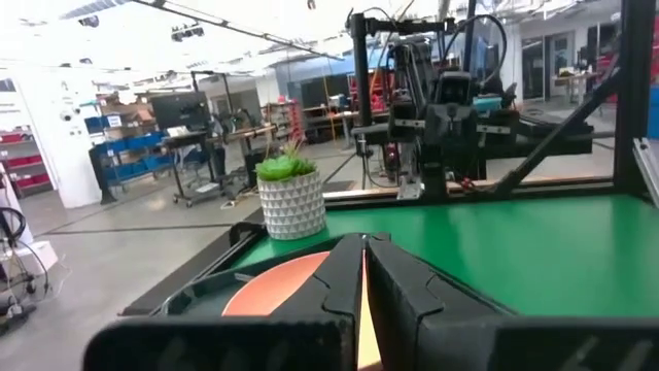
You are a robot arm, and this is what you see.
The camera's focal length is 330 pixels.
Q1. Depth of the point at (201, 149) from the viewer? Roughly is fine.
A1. 5.09 meters.

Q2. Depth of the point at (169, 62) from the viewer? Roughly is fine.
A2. 5.54 meters.

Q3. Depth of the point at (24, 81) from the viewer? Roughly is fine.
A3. 4.59 meters.

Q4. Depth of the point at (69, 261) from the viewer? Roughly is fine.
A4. 3.50 meters.

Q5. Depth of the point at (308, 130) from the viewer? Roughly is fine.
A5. 5.90 meters.

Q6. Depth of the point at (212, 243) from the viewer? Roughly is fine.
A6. 3.19 meters.

